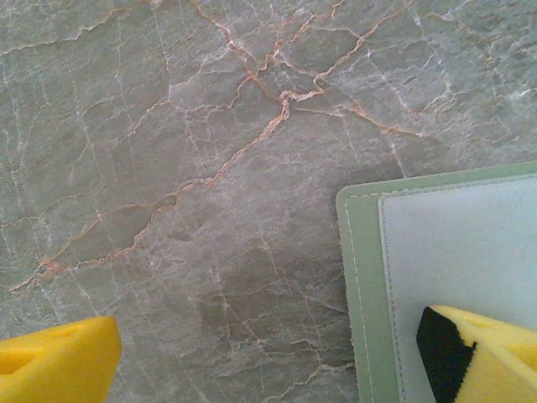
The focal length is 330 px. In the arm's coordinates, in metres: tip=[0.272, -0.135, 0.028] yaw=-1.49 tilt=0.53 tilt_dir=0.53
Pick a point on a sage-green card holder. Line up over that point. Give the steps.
Sage-green card holder: pixel (445, 238)
Going straight down, the gripper lands at: (283, 305)
Offset right in the image ~ 0.049 m
Offset up in the image ~ 0.023 m
Image right, in the arm's axes = (cos(yaw), sin(yaw)) = (cos(-1.49), sin(-1.49)) = (0.081, -0.997)
Image up, in the arm's axes = (-sin(yaw), cos(yaw)) = (0.997, 0.081)
Move = offset right * image right + offset up * image up = 0.049 * (0.081, -0.997) + 0.023 * (0.997, 0.081) = (0.027, -0.047) m
New position = tip + move = (0.272, -0.135) + (0.027, -0.047) = (0.299, -0.182) m
Length of the move = sqrt(0.027**2 + (-0.047)**2) = 0.054 m
Already lined up (within 0.02 m)? 0.054 >= 0.02, so no
